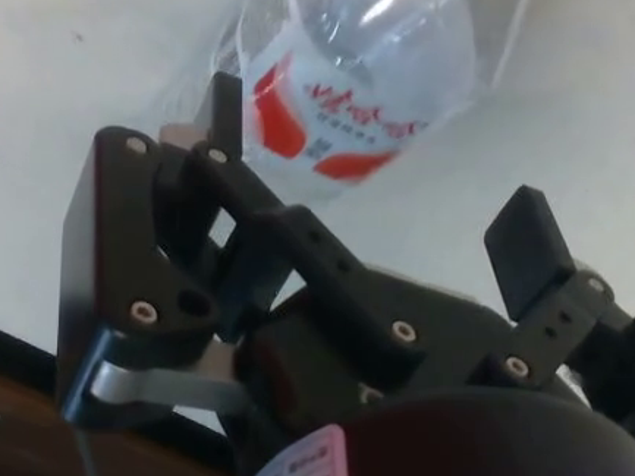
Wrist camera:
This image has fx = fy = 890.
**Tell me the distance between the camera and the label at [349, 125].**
259 millimeters

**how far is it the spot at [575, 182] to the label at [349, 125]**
160 millimeters

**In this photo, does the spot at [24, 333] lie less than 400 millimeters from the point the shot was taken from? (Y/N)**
N

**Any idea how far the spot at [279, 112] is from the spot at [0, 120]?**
174 millimeters

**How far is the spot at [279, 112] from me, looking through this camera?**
260 millimeters

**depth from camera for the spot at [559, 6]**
296 millimeters

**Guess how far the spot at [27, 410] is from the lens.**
916 millimeters

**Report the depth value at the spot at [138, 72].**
343 millimeters

